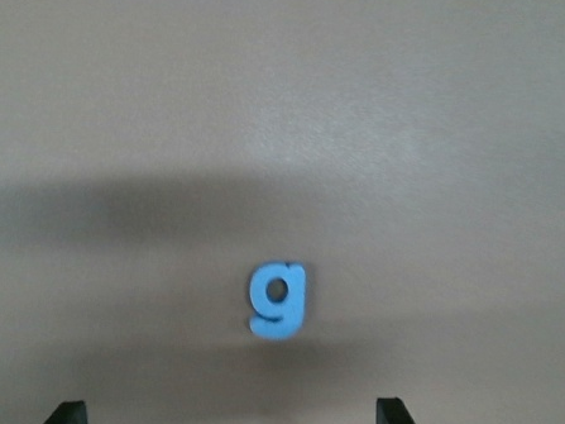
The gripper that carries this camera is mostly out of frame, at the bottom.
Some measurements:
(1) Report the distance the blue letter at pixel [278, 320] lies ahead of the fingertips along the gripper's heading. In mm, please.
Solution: Around 56 mm forward.
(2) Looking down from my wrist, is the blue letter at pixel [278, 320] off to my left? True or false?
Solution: False
